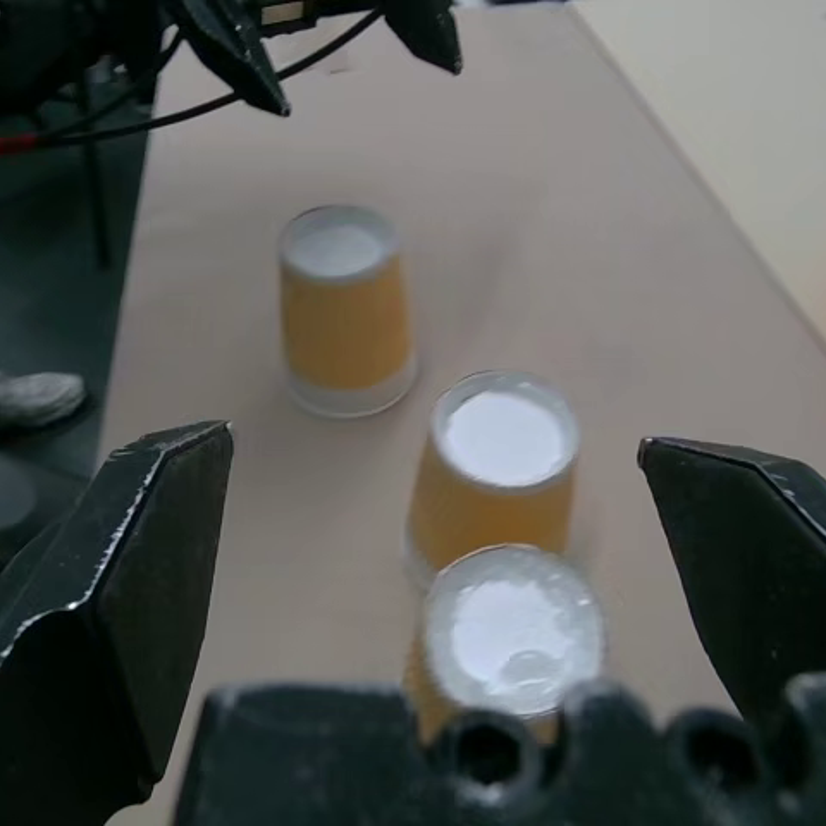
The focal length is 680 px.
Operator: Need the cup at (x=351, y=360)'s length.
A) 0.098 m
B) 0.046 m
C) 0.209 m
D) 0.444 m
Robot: A
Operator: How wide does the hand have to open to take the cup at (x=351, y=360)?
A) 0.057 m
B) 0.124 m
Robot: A
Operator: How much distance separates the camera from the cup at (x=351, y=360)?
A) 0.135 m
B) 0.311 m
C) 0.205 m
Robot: B
